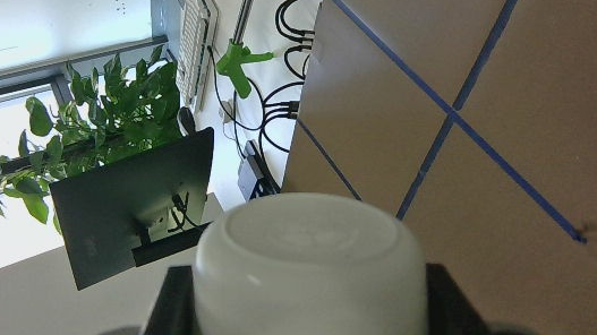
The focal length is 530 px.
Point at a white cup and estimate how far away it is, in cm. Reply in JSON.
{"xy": [309, 278], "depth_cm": 11.0}
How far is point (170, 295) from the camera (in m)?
0.134
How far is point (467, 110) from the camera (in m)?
0.517
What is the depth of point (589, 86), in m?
0.400
